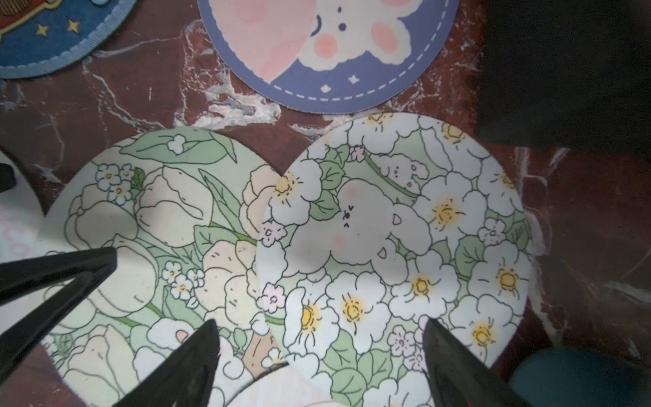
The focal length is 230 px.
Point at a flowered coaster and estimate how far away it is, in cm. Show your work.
Location: (394, 243)
Edge pixels: (257, 260), (529, 260)
Size in the image = 529 - 257 = 272 px
True size ~ 18.0 cm
Depth = focal length * true size / size in the image = 230 * 18.0 / 272 = 15.2 cm
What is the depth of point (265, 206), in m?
0.151
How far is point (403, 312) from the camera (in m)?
0.150
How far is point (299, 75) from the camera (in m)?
0.152
